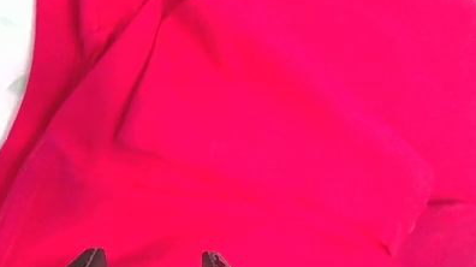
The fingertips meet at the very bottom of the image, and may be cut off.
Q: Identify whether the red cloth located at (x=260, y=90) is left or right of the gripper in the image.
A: right
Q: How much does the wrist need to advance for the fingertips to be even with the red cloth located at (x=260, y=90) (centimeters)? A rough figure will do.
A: 10
